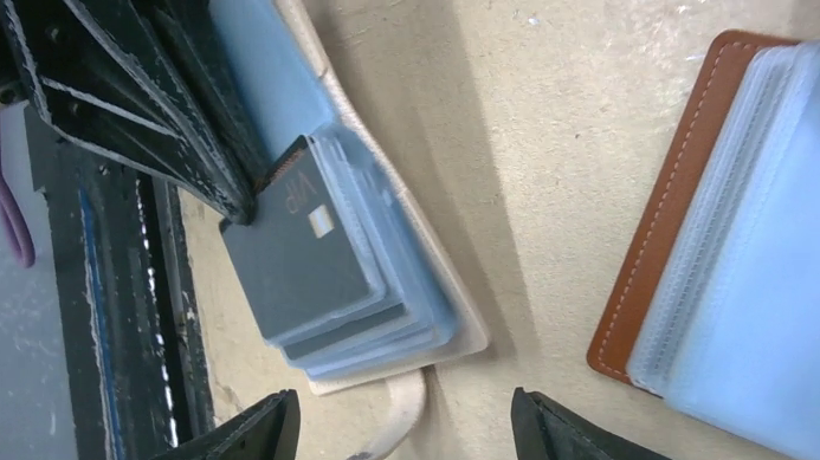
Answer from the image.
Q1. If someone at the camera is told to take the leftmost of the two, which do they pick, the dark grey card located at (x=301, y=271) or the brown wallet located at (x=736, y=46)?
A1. the dark grey card

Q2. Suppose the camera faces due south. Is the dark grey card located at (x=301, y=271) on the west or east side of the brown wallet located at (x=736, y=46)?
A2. east

